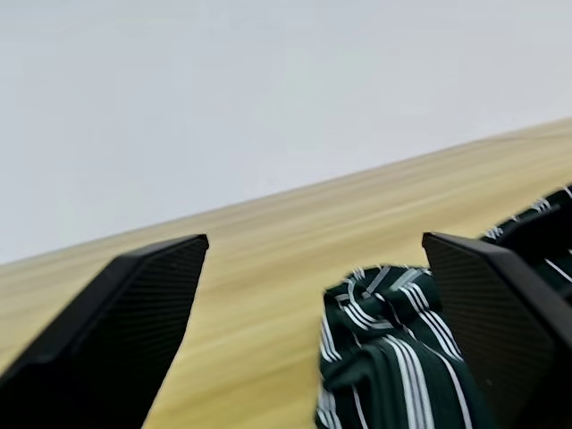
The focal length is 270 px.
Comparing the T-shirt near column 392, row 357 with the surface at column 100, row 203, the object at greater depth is the surface at column 100, row 203.
